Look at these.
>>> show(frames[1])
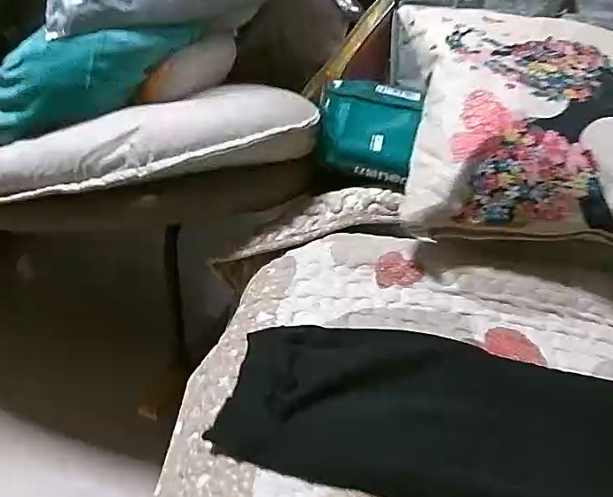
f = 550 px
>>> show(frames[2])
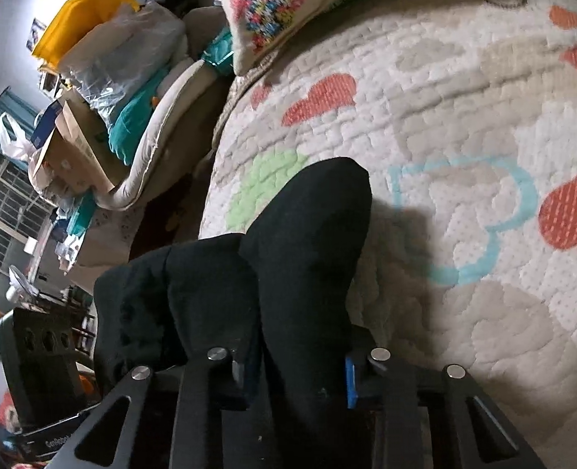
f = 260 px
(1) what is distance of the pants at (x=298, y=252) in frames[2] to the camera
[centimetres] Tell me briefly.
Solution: 10.9 centimetres from the camera.
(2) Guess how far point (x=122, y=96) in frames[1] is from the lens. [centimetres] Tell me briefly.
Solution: Around 55.7 centimetres.
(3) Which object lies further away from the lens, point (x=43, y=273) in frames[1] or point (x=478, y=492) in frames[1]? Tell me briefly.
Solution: Point (x=43, y=273) in frames[1] is more distant.
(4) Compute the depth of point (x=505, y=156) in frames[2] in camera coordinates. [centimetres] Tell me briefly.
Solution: About 11.1 centimetres.
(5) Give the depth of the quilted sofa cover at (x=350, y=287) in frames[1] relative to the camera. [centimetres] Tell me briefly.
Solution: Somewhere near 47.9 centimetres.
